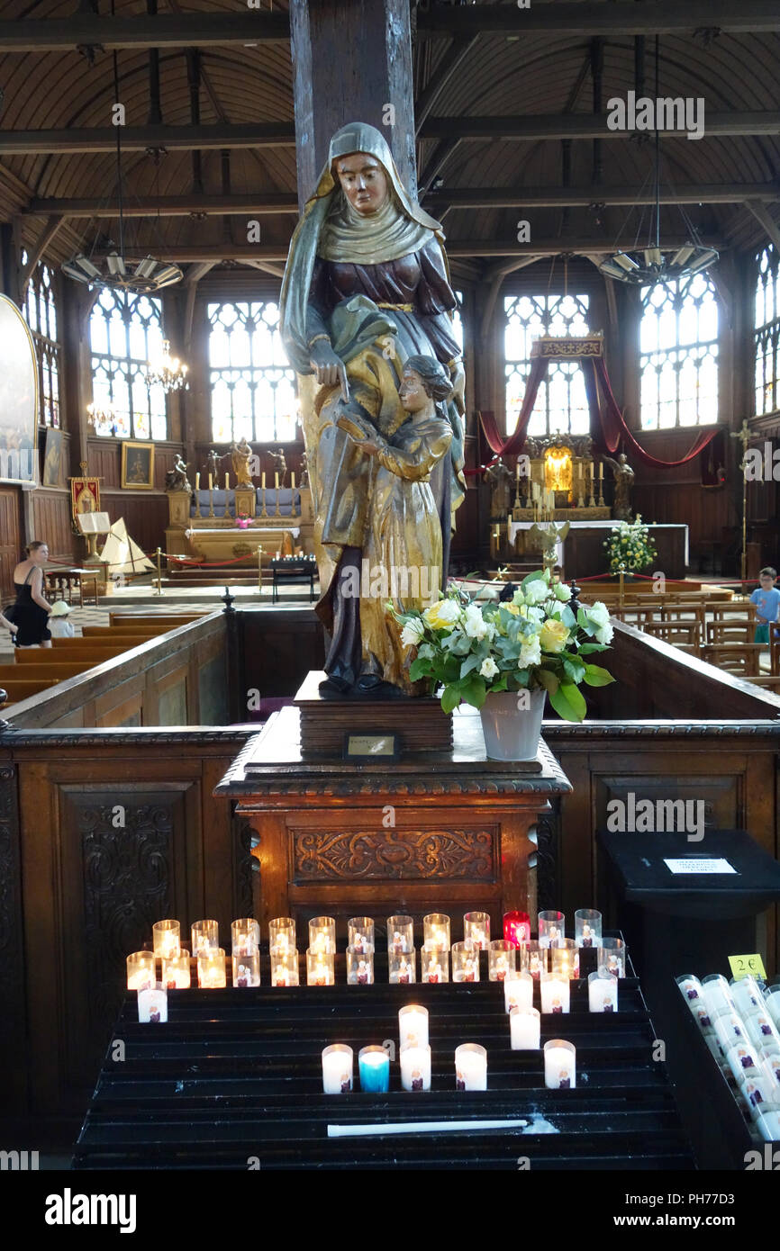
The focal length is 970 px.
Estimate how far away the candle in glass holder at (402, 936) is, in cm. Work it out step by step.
Endpoints: (401, 915), (401, 952)
Actual span ≈ 9.4 cm
Span in the image = 952 − 915 = 37 px
Depth = focal length × actual span / span in the image = 970 × 9.4 / 37 = 246.4 cm
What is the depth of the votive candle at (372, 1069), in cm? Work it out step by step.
Endpoints: (374, 1045), (374, 1093)
Actual span ≈ 9.9 cm
Span in the image = 1093 − 1045 = 48 px
Depth = focal length × actual span / span in the image = 970 × 9.9 / 48 = 200.1 cm
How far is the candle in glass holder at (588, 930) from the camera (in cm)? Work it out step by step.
Endpoints: (588, 908), (588, 947)
Actual span ≈ 10.3 cm
Span in the image = 947 − 908 = 39 px
Depth = focal length × actual span / span in the image = 970 × 10.3 / 39 = 256.2 cm
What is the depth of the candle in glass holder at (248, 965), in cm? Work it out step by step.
Endpoints: (244, 949), (244, 988)
Actual span ≈ 9.5 cm
Span in the image = 988 − 949 = 39 px
Depth = focal length × actual span / span in the image = 970 × 9.5 / 39 = 236.3 cm
